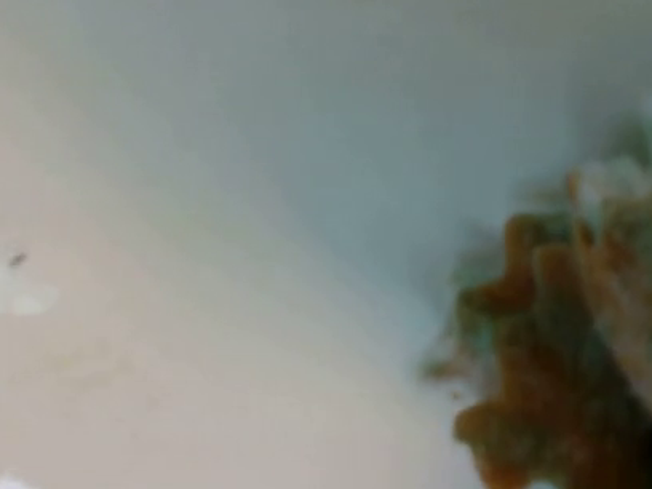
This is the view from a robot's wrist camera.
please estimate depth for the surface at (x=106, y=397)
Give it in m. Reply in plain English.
From where the picture was taken, the surface at (x=106, y=397) is about 0.141 metres away.
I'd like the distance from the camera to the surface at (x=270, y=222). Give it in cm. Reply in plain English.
The distance from the camera to the surface at (x=270, y=222) is 13.1 centimetres.
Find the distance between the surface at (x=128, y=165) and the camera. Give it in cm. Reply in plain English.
Relative to the camera, the surface at (x=128, y=165) sits at a depth of 12.8 centimetres.
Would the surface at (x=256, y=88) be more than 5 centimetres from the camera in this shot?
yes
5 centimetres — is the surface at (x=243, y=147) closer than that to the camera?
no
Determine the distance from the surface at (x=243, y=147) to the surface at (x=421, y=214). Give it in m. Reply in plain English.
distance from the surface at (x=243, y=147) to the surface at (x=421, y=214) is roughly 0.026 metres
